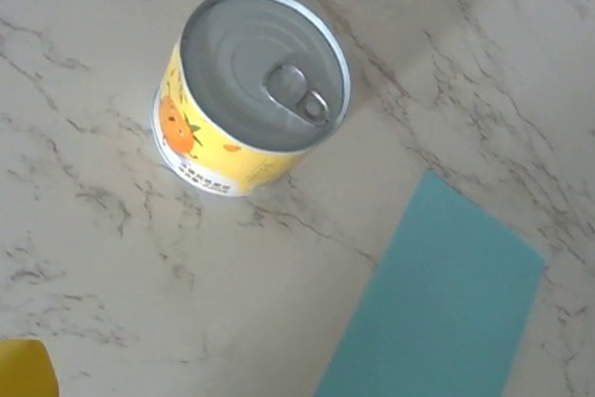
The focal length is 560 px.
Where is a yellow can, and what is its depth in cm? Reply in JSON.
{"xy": [248, 89], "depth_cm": 22.4}
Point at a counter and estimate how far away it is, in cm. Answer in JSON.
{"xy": [46, 232], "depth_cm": 23.1}
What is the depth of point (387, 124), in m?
0.330
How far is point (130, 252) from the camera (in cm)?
24.4
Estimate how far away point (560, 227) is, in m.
0.371
